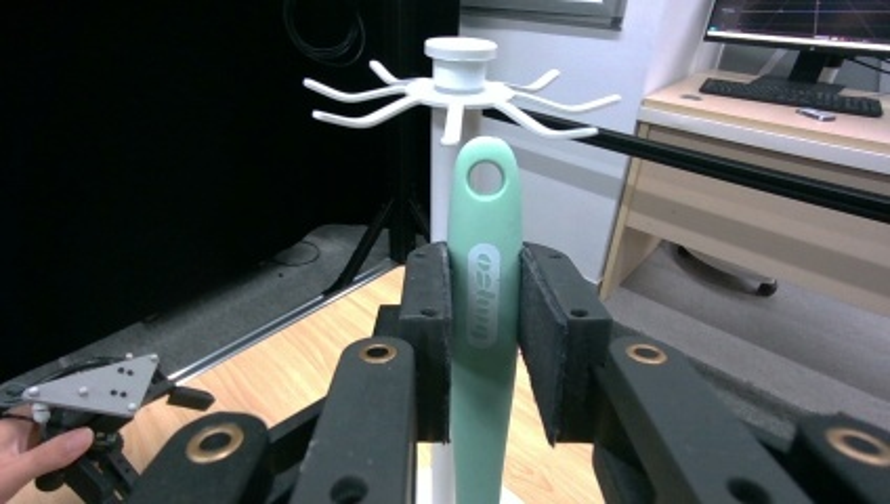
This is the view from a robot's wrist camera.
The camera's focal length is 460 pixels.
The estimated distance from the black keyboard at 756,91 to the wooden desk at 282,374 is 56.6in.
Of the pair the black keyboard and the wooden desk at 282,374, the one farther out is the black keyboard.
